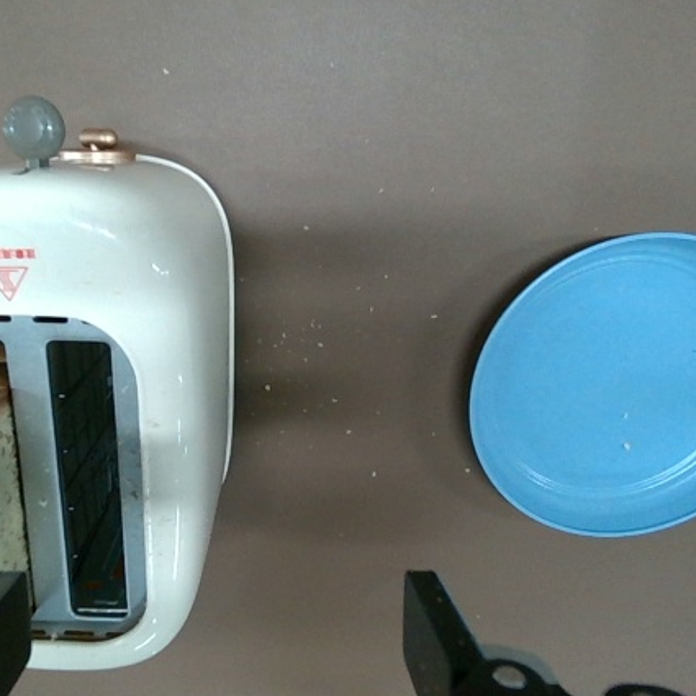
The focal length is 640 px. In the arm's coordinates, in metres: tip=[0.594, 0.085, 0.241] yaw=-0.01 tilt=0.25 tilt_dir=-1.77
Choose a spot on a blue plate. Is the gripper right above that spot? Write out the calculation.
Blue plate: pixel (623, 403)
Going straight down, the gripper lands at: (260, 313)
Offset right in the image ≈ 0.233 m
Offset up in the image ≈ -0.061 m
Image right, in the arm's axes = (cos(yaw), sin(yaw)) = (cos(-0.01), sin(-0.01)) = (1.000, -0.010)
Image up, in the arm's axes = (-sin(yaw), cos(yaw)) = (0.010, 1.000)
Move = offset right × image right + offset up × image up = 0.233 × (1.000, -0.010) + (-0.061) × (0.010, 1.000) = (0.232, -0.063) m
Target = tip + move = (0.594, 0.085) + (0.232, -0.063) = (0.826, 0.022) m
Distance to move = √(0.232² + (-0.063)²) = 0.240 m
Lined up (within 0.02 m)? 0.240 ≥ 0.02, so no
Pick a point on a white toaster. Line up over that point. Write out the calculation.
White toaster: pixel (84, 259)
Going straight down, the gripper lands at: (260, 313)
Offset right in the image ≈ -0.056 m
Offset up in the image ≈ 0.068 m
Image right, in the arm's axes = (cos(yaw), sin(yaw)) = (cos(-0.01), sin(-0.01)) = (1.000, -0.010)
Image up, in the arm's axes = (-sin(yaw), cos(yaw)) = (0.010, 1.000)
Move = offset right × image right + offset up × image up = -0.056 × (1.000, -0.010) + 0.068 × (0.010, 1.000) = (-0.055, 0.069) m
Target = tip + move = (0.594, 0.085) + (-0.055, 0.069) = (0.539, 0.154) m
Distance to move = √((-0.055)² + 0.069²) = 0.088 m
Lined up to begin with (within 0.02 m)? 0.088 ≥ 0.02, so no
